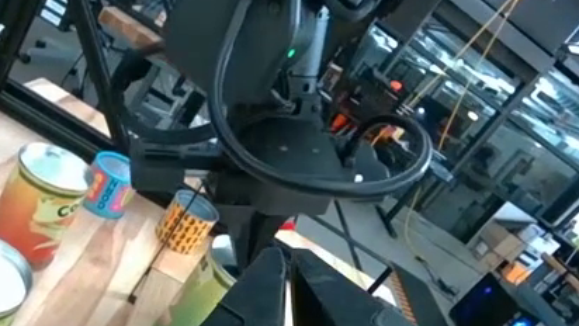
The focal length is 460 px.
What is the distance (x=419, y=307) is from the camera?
11.056ft

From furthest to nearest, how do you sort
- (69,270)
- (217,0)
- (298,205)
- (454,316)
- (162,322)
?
(454,316) > (69,270) > (162,322) > (298,205) > (217,0)

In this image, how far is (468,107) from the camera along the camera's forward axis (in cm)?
437.3

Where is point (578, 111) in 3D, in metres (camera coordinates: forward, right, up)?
(4.383, 2.610, 0.457)

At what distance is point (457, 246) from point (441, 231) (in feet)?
0.670

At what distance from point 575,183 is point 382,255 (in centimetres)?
212.7

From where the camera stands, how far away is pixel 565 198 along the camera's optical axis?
4.536 metres

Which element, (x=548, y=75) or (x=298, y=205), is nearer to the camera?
(x=298, y=205)

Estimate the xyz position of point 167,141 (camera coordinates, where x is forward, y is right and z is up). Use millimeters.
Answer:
(307, -83, 15)

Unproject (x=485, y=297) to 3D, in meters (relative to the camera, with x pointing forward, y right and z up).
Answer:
(3.434, 1.445, -0.996)

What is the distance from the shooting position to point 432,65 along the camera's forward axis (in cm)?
426.1

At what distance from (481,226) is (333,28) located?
15.618 ft

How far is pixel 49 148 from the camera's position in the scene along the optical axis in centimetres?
40.5

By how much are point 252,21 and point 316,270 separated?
159mm

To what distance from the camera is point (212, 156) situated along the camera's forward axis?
0.302 m

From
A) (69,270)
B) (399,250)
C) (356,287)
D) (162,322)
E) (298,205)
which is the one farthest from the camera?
(399,250)

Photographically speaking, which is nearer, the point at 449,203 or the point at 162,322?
the point at 162,322

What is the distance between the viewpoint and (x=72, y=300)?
39.8cm

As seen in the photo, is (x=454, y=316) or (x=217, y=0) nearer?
(x=217, y=0)

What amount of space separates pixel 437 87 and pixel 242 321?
4.520 meters

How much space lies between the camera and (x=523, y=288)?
3.579m

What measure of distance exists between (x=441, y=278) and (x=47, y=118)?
158.73 inches

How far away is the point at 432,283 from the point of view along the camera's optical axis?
399.5 centimetres
